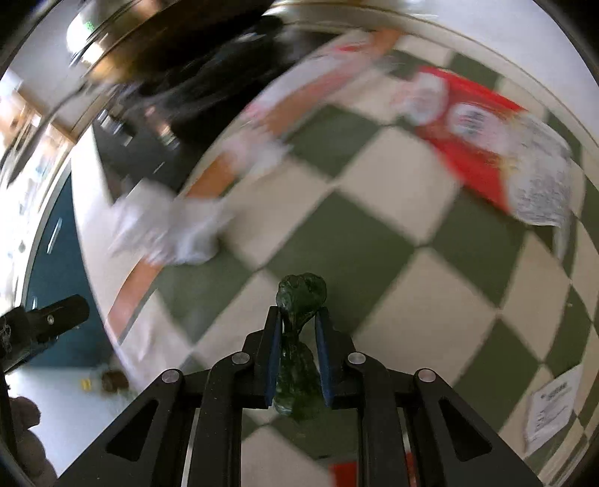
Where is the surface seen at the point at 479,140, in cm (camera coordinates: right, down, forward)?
(16.0, -10.0, 14.8)

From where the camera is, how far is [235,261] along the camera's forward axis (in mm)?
177

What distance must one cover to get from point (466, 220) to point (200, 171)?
0.797 ft

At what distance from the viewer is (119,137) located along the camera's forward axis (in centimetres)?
32.2

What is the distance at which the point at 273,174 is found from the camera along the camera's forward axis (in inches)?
7.50

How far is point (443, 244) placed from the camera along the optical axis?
0.14 metres

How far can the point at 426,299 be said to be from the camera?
13.9cm

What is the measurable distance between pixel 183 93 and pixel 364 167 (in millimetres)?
270

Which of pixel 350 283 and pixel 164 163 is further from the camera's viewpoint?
pixel 164 163

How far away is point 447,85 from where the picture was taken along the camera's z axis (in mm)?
167

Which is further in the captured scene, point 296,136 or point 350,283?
point 296,136

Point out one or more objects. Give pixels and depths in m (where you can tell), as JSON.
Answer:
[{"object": "green-and-white checked cloth", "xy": [374, 232], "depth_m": 0.159}, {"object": "red-and-white snack bag", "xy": [483, 146], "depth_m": 0.144}, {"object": "dark green crumpled wrapper", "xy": [300, 296], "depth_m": 0.116}, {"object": "crumpled white tissue", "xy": [168, 229], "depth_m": 0.159}, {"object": "small paper slip", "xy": [554, 412]}]

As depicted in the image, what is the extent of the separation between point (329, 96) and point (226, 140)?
0.383 feet

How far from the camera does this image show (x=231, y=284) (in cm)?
17.2

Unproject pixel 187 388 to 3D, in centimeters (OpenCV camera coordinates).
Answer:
(-3.8, 4.6, 6.4)

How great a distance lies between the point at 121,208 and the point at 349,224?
0.580ft

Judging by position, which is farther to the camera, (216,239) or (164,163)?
(164,163)

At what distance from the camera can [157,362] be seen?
17.0 centimetres
